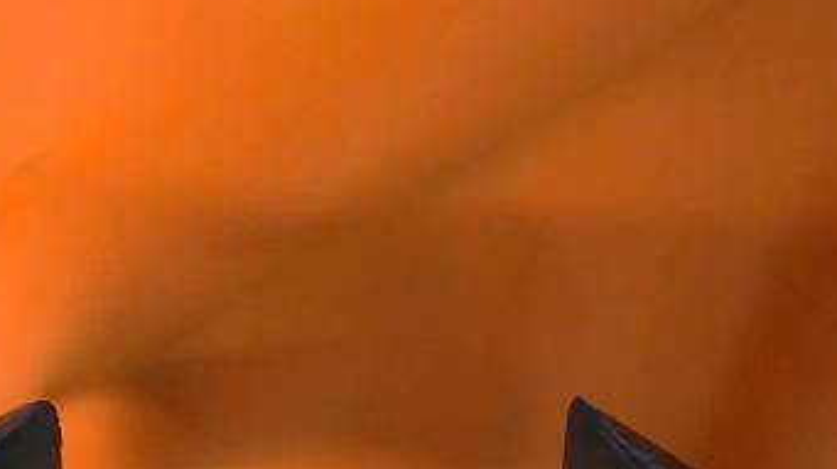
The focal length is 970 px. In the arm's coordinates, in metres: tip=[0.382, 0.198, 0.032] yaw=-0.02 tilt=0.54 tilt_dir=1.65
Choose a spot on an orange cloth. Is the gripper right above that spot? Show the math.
Orange cloth: at (308, 104)
Where the gripper would land: (318, 382)
Offset right in the image ≈ -0.002 m
Offset up in the image ≈ 0.047 m
Image right, in the arm's axes = (cos(yaw), sin(yaw)) = (cos(-0.02), sin(-0.02)) = (1.000, -0.020)
Image up, in the arm's axes = (-sin(yaw), cos(yaw)) = (0.020, 1.000)
Move = offset right × image right + offset up × image up = -0.002 × (1.000, -0.020) + 0.047 × (0.020, 1.000) = (-0.001, 0.047) m
Goal = tip + move = (0.382, 0.198) + (-0.001, 0.047) = (0.381, 0.245) m
Length of the move = √((-0.001)² + 0.047²) = 0.047 m
Lined up (within 0.02 m)? 0.047 ≥ 0.02, so no
